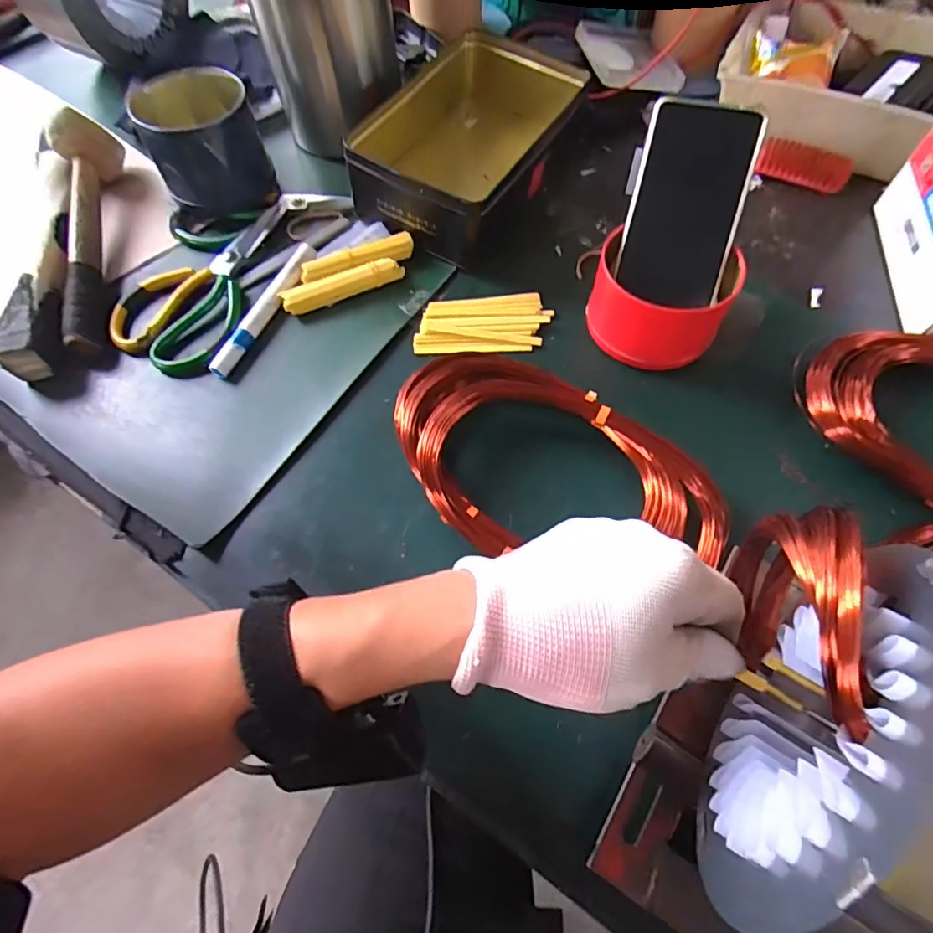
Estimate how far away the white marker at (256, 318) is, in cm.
45.0
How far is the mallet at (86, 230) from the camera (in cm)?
47.2
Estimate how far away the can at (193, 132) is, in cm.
49.4
